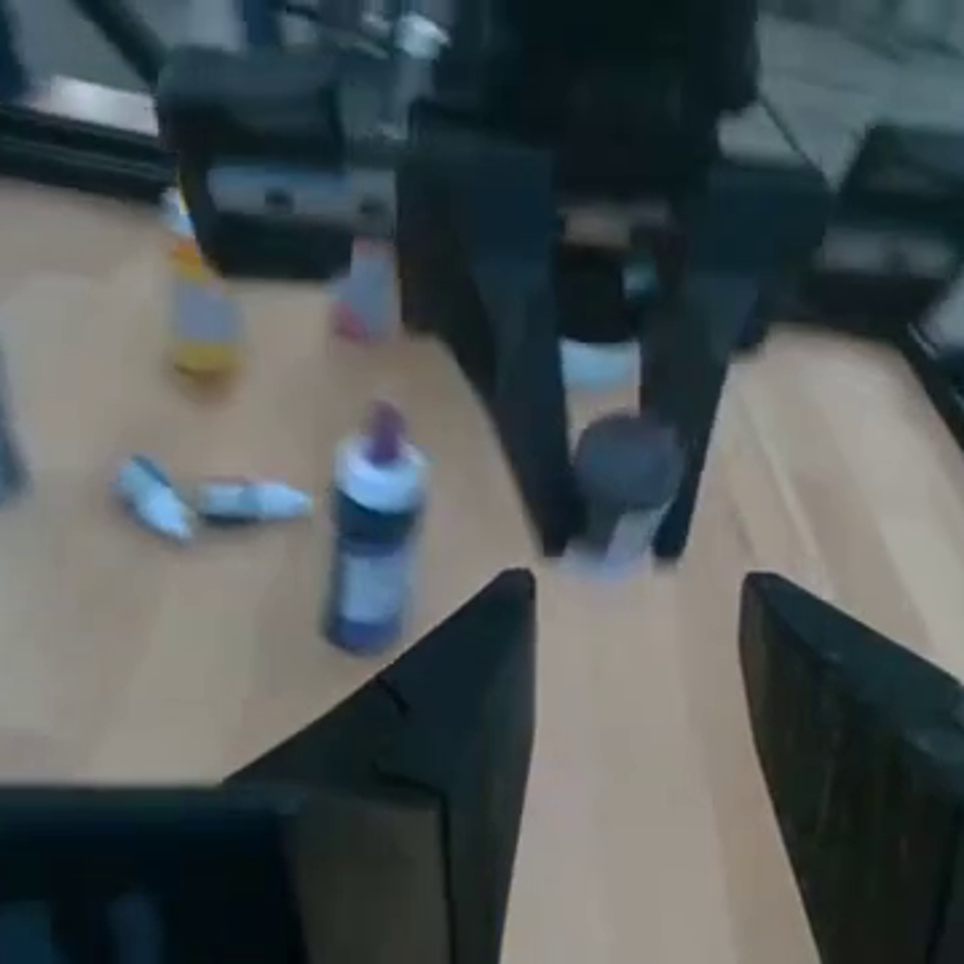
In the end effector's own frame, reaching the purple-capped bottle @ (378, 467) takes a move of 79 mm to the left, 51 mm down and 205 mm forward.
